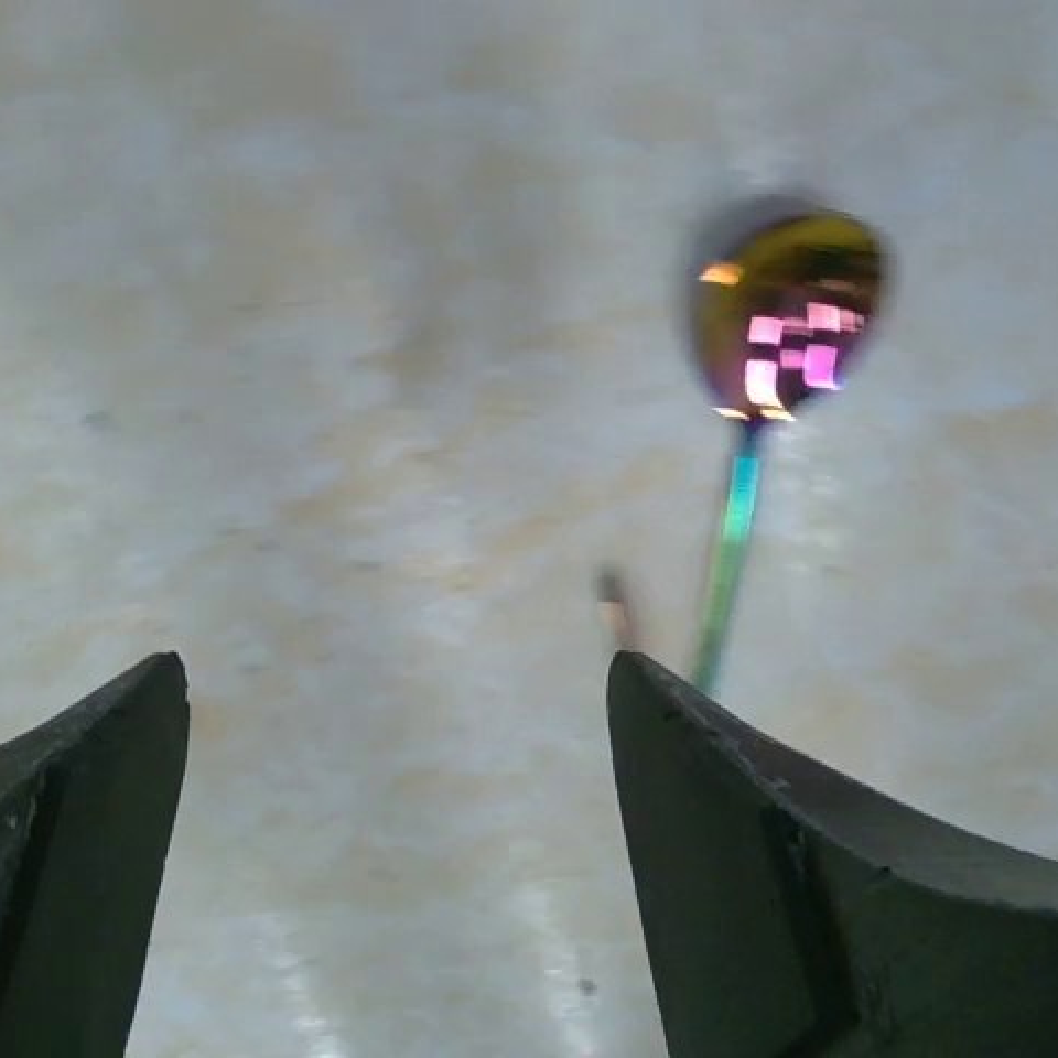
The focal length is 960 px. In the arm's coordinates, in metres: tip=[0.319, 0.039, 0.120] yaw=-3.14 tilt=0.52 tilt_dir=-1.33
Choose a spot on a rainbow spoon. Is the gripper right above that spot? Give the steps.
Rainbow spoon: at (787, 287)
Going straight down, the gripper lands at: (458, 466)
Offset right in the image ≈ 0.071 m
Offset up in the image ≈ 0.050 m
Image right, in the arm's axes = (cos(yaw), sin(yaw)) = (cos(-3.14), sin(-3.14)) = (-1.000, -0.002)
Image up, in the arm's axes = (-sin(yaw), cos(yaw)) = (0.002, -1.000)
Move = offset right × image right + offset up × image up = 0.071 × (-1.000, -0.002) + 0.050 × (0.002, -1.000) = (-0.071, -0.050) m
Target = tip + move = (0.319, 0.039) + (-0.071, -0.050) = (0.248, -0.011) m
Length of the move = √((-0.071)² + (-0.050)²) = 0.087 m
Lined up (within 0.02 m)? 0.087 ≥ 0.02, so no
